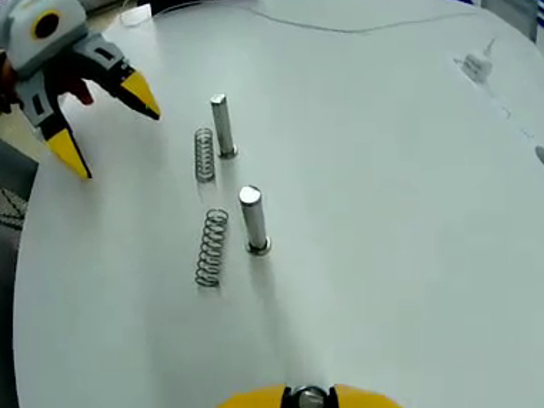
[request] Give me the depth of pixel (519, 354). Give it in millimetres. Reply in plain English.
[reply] The distance from the camera to pixel (519, 354) is 142 millimetres.
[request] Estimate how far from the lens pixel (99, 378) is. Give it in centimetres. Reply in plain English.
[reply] From the viewpoint of this photo, pixel (99, 378) is 15.1 centimetres away.
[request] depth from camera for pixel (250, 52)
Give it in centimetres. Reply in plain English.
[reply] Relative to the camera, pixel (250, 52) sits at a depth of 36.3 centimetres.
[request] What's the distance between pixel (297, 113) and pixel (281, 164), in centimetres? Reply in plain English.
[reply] Pixel (297, 113) and pixel (281, 164) are 7.0 centimetres apart.
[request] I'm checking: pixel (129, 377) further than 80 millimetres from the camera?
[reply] yes
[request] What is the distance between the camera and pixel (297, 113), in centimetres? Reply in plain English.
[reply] Measured from the camera, pixel (297, 113) is 28.1 centimetres away.
